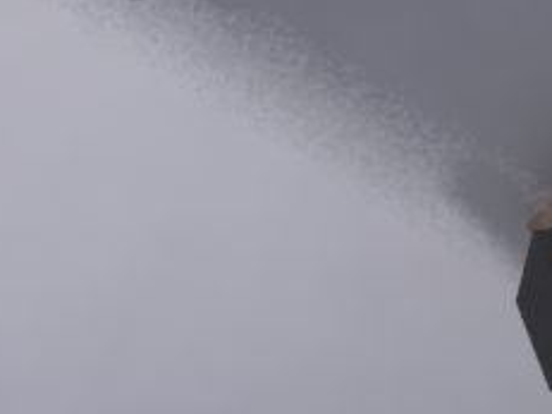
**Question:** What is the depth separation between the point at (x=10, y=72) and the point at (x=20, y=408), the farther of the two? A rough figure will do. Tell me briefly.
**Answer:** 11 cm farther.

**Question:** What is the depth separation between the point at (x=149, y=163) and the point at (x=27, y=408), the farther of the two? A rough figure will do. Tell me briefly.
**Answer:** 8 cm farther.

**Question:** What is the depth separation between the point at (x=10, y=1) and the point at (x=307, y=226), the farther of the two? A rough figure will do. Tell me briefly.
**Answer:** 8 cm farther.

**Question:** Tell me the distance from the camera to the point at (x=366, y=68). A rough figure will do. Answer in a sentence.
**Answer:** Its depth is about 31 cm.

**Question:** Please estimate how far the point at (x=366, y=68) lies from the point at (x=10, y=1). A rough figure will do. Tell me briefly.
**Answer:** Roughly 15 cm in a straight line.

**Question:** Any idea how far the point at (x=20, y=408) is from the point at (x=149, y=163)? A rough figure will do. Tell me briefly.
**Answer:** Just about 17 cm.

